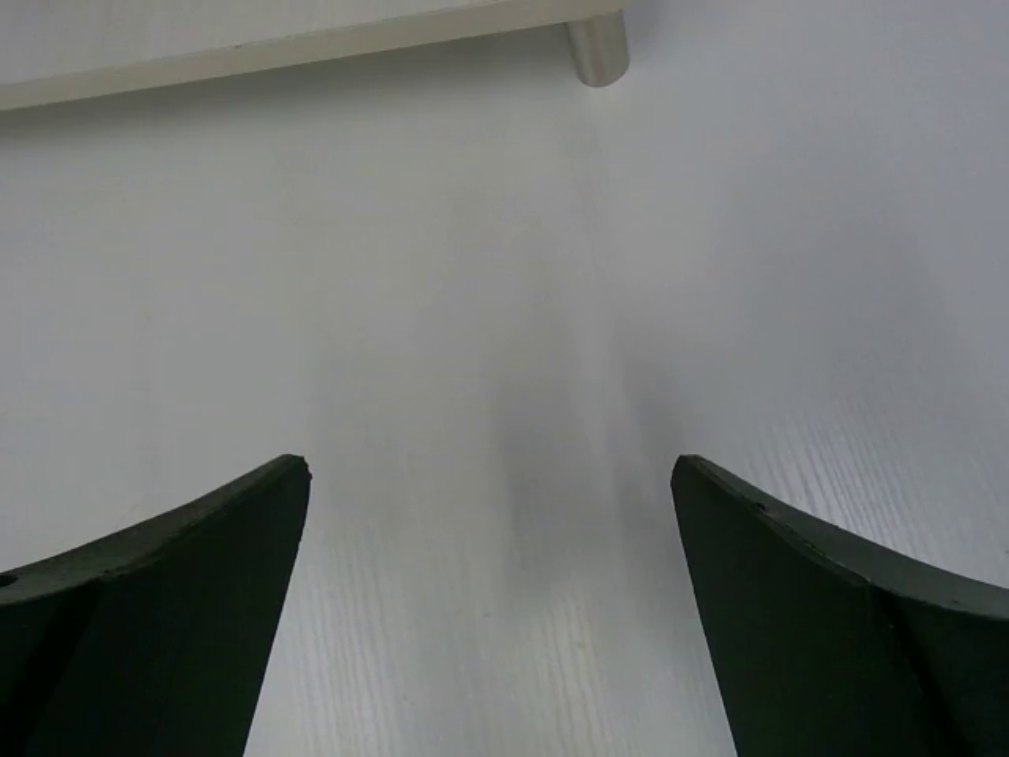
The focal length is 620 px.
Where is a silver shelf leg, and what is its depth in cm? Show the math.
Location: (596, 38)
Edge pixels: (574, 56), (627, 45)
Apparent size = sqrt((627 - 574)^2 + (56 - 45)^2) = 54 px
Actual size ≈ 2.2 cm
Depth = focal length * actual size / apparent size = 620 * 2.2 / 54 = 25.3 cm
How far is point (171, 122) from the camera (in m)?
0.35
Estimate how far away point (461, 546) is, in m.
0.25
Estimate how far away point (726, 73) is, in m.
0.26
